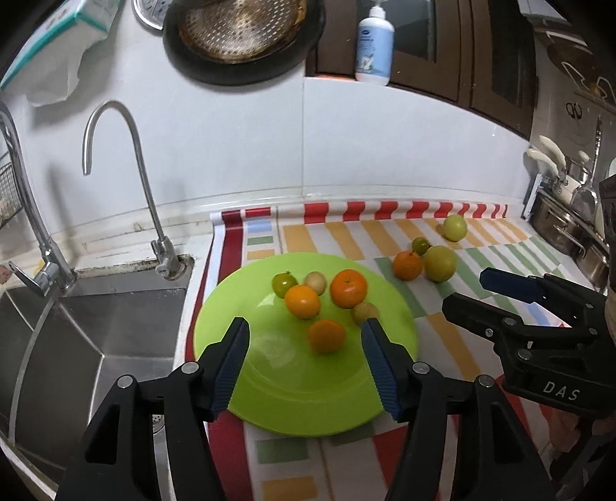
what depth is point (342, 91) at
29.1 centimeters or so.
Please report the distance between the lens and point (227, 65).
Point (227, 65) sits about 21.5 centimeters away.
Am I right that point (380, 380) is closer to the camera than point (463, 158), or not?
Yes
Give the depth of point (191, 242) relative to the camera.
Approximately 36.7 centimeters.
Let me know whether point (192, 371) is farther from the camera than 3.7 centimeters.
Yes
